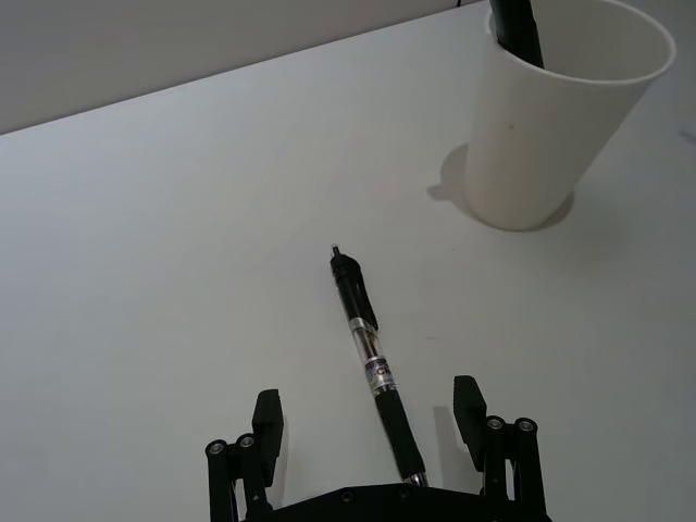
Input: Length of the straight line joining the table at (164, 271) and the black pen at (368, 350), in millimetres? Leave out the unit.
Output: 123
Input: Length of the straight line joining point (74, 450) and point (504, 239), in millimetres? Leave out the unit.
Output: 249
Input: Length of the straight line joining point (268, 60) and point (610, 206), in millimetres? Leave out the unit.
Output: 298
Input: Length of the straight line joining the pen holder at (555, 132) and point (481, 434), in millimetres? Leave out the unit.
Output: 140
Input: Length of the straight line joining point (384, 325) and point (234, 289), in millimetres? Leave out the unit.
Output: 84
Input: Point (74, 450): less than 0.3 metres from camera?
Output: yes
